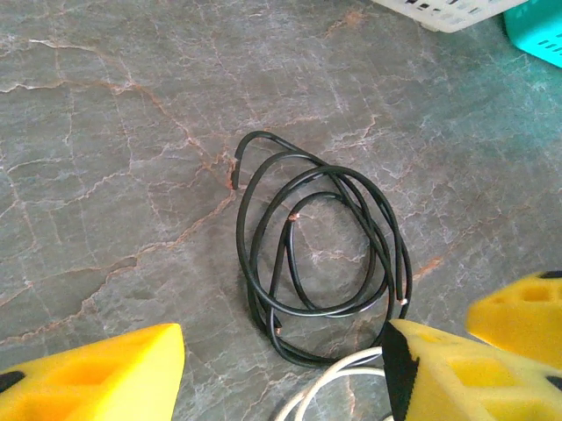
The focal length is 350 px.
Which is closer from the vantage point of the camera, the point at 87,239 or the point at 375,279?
the point at 87,239

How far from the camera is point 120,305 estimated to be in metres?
0.134

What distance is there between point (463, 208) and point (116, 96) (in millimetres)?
216

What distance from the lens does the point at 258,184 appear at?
171 mm

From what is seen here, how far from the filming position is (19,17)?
0.471ft

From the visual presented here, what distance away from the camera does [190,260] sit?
5.87 inches

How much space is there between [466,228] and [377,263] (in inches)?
3.21

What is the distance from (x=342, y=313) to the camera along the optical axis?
170mm

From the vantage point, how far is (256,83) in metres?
0.185

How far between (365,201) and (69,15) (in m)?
0.170

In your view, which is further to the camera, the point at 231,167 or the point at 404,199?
the point at 404,199

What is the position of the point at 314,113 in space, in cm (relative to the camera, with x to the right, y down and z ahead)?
(2.2, -5.6, 19.6)

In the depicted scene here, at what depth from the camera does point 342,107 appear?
206mm

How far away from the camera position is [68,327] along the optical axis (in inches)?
4.93

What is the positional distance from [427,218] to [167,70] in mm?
170

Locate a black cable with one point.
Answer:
(252, 281)

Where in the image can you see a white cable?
[340,365]

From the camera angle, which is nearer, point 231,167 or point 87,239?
point 87,239

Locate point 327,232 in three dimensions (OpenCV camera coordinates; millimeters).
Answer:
(27, 11, 181)
